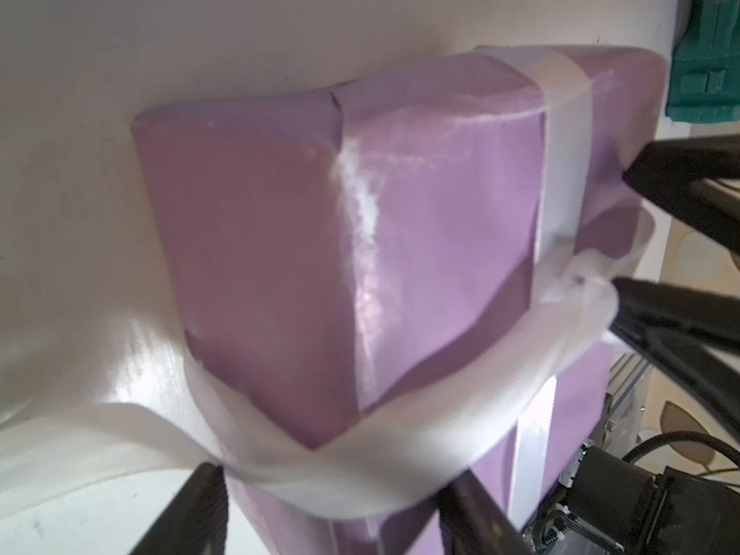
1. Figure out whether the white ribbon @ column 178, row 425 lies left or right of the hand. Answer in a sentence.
Pretty sure it's left.
